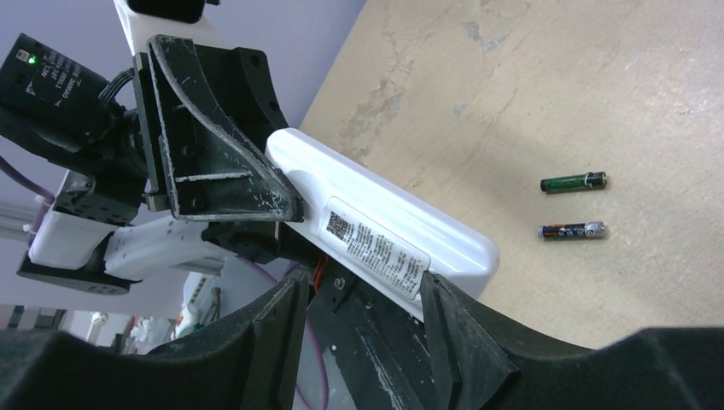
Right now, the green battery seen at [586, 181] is 19.0 cm from the gripper tips.
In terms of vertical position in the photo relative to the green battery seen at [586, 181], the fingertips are further down.
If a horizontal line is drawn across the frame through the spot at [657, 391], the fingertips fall above it.
